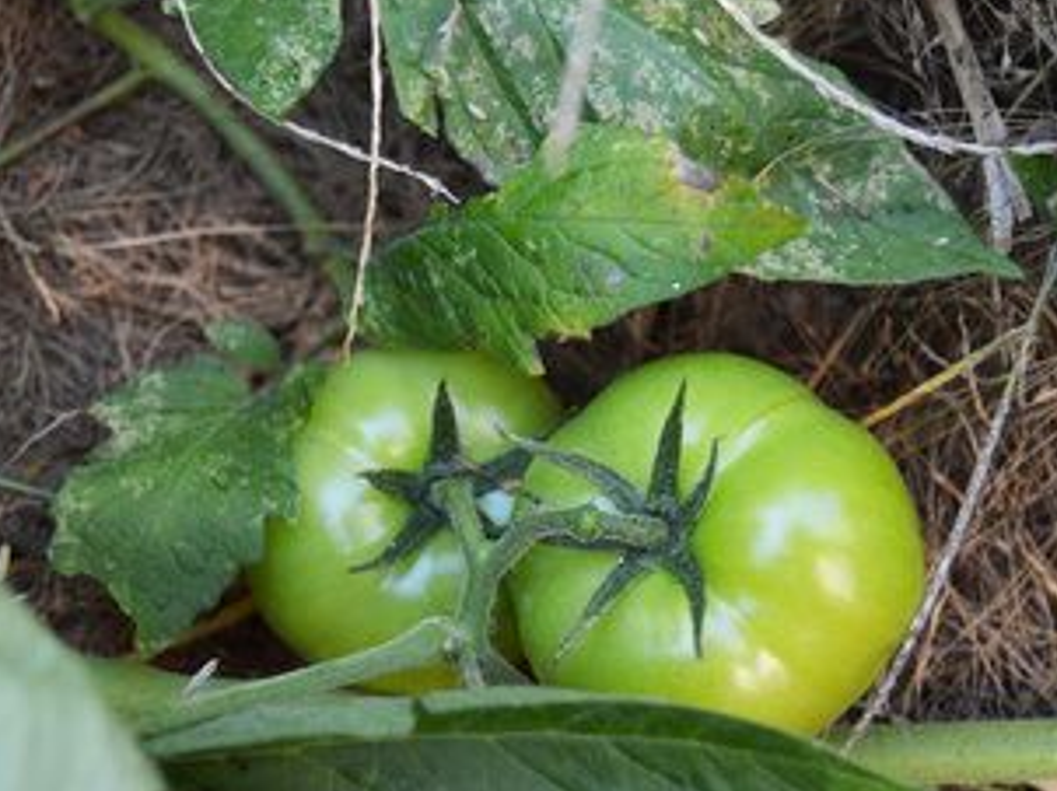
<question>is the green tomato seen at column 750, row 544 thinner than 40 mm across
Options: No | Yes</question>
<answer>No</answer>
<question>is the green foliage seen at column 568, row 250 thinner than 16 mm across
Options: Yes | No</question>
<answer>No</answer>
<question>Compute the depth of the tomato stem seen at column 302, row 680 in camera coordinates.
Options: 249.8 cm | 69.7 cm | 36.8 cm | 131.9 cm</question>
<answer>36.8 cm</answer>
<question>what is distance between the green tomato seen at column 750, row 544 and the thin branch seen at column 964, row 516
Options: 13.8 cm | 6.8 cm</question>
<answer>6.8 cm</answer>
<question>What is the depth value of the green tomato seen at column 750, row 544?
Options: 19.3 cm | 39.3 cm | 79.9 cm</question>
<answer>39.3 cm</answer>
